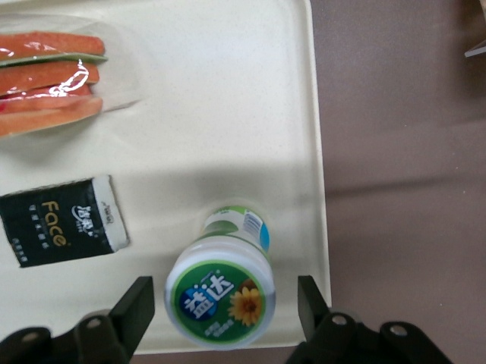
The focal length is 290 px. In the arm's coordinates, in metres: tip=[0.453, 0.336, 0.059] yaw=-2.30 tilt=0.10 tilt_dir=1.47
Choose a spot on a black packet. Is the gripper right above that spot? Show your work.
Black packet: at (64, 221)
Going straight down, the gripper lands at: (228, 282)
Offset right in the picture ≈ -0.115 m
Offset up in the picture ≈ 0.022 m
Picture right, in the arm's axes = (cos(yaw), sin(yaw)) = (cos(-2.30), sin(-2.30)) = (-0.666, -0.746)
Picture up, in the arm's axes = (-sin(yaw), cos(yaw)) = (0.746, -0.666)
Move = offset right * picture right + offset up * picture up = -0.115 * (-0.666, -0.746) + 0.022 * (0.746, -0.666) = (0.093, 0.071) m
Target = tip + move = (0.453, 0.336) + (0.093, 0.071) = (0.546, 0.407) m
Length of the move = sqrt(0.093^2 + 0.071^2) = 0.117 m
Lined up (within 0.02 m)? 0.117 >= 0.02, so no
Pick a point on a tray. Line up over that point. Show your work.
Tray: at (228, 114)
Going straight down, the gripper lands at: (228, 282)
Offset right in the picture ≈ -0.007 m
Offset up in the picture ≈ 0.090 m
Picture right, in the arm's axes = (cos(yaw), sin(yaw)) = (cos(-2.30), sin(-2.30)) = (-0.666, -0.746)
Picture up, in the arm's axes = (-sin(yaw), cos(yaw)) = (0.746, -0.666)
Move = offset right * picture right + offset up * picture up = -0.007 * (-0.666, -0.746) + 0.090 * (0.746, -0.666) = (0.072, -0.055) m
Target = tip + move = (0.453, 0.336) + (0.072, -0.055) = (0.525, 0.281) m
Length of the move = sqrt(0.072^2 + (-0.055)^2) = 0.091 m
Already lined up (within 0.02 m)? 0.091 >= 0.02, so no
